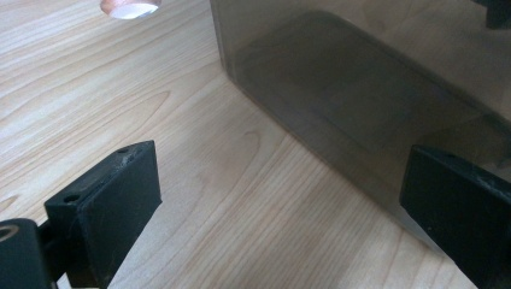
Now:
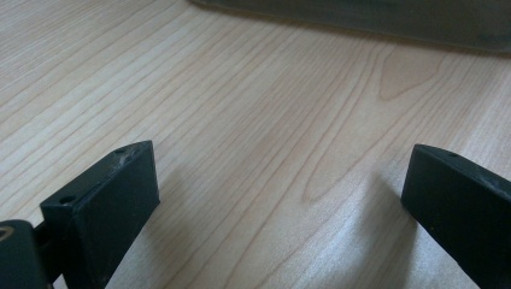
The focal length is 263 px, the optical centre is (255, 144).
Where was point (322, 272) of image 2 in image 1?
out of view
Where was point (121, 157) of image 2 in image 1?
on the gripper
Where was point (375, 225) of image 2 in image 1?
out of view
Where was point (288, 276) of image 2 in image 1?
out of view
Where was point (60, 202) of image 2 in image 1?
on the gripper
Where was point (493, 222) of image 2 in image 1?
on the gripper
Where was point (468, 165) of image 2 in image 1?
on the gripper
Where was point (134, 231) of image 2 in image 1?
on the gripper
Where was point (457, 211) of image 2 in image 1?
on the gripper
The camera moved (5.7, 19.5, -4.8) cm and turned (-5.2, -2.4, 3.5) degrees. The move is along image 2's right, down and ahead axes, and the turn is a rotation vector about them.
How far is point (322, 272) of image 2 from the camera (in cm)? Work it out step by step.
In image 1: out of view, so can't triangulate
Estimated depth: about 8.6 cm
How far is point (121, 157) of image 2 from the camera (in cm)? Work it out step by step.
In image 1: it moves with the camera, so can't triangulate
Estimated depth: about 7.3 cm
